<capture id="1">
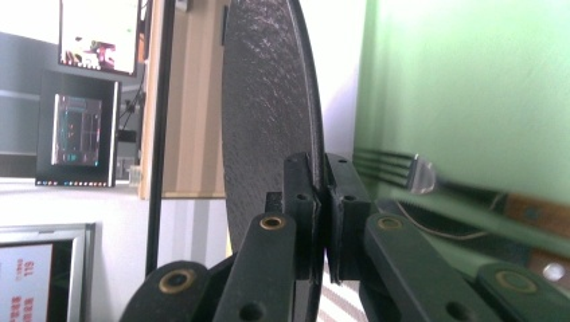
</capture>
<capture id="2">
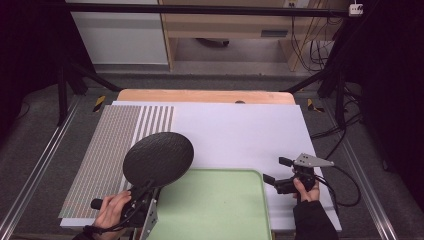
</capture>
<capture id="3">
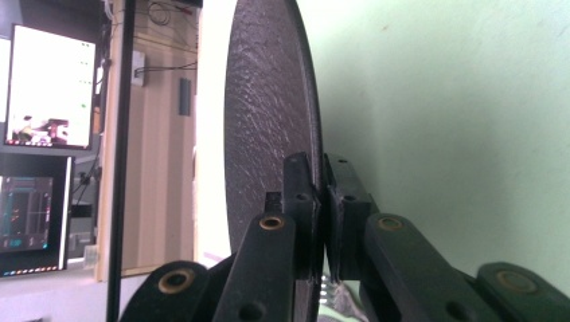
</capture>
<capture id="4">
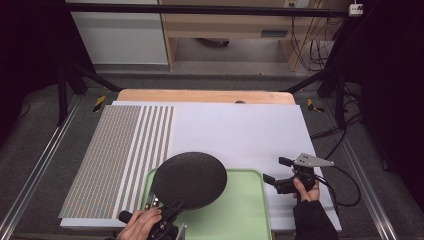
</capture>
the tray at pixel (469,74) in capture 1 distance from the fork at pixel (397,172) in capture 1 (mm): 76
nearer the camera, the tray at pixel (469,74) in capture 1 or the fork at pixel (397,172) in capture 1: tray
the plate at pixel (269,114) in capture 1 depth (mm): 175
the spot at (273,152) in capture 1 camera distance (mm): 174
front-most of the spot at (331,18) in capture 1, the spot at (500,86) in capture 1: spot at (500,86) in capture 1
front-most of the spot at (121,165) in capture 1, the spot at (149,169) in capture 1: spot at (149,169) in capture 1
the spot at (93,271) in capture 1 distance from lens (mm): 1246
